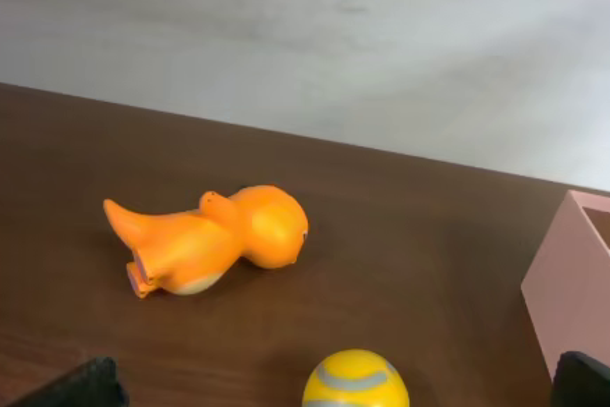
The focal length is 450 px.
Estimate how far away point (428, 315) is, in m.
0.36
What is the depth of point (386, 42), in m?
0.56
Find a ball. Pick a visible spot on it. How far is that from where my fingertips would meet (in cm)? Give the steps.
Where the fingertips would meet: at (338, 378), depth ≈ 9.5 cm
Ball: at (355, 406), depth ≈ 22.5 cm
Ahead = object depth − fingertip depth = 22.5 − 9.5 = 13.0 cm
Right of the fingertips ≈ 0.7 cm
Down from the fingertips ≈ 6.0 cm
Total distance = √(ahead² + right² + down²) = √(13.0² + 0.7² + 6.0²) = 14.3 cm
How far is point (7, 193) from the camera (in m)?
0.41
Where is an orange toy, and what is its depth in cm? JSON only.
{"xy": [209, 239], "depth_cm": 31.8}
